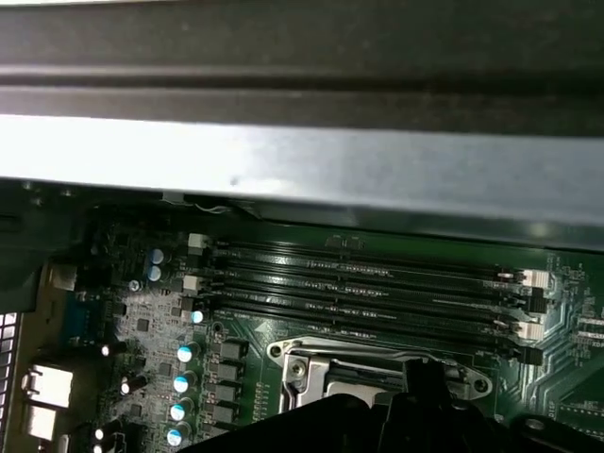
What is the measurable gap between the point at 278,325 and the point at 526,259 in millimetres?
117

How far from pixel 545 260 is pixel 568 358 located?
42 millimetres

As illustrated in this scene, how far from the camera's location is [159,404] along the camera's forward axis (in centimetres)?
19.5

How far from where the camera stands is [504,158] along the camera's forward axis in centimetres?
3.0

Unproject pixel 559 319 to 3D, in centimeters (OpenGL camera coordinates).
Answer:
(11.1, -3.7, -15.9)

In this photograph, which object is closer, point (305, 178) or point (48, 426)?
point (305, 178)

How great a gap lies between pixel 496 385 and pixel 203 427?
14.1 cm

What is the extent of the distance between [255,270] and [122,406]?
0.345 feet

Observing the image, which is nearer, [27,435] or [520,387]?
[520,387]

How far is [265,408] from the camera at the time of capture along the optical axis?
0.183 m

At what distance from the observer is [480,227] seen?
0.151 metres

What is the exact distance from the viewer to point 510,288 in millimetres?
158

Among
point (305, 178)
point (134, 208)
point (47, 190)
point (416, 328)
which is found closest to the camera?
point (305, 178)

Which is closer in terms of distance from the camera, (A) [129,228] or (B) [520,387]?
(B) [520,387]

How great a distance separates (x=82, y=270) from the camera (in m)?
0.187

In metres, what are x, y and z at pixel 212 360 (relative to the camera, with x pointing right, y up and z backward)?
(-0.044, -0.065, -0.190)

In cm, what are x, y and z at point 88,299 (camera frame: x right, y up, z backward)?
(-11.7, -3.6, -20.4)

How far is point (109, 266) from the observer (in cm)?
20.6

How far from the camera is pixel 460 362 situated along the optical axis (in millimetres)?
165

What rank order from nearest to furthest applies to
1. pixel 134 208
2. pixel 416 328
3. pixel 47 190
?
pixel 47 190, pixel 416 328, pixel 134 208

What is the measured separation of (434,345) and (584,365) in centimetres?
6.1

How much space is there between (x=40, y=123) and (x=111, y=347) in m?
0.181

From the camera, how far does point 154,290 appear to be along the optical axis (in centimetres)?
20.0
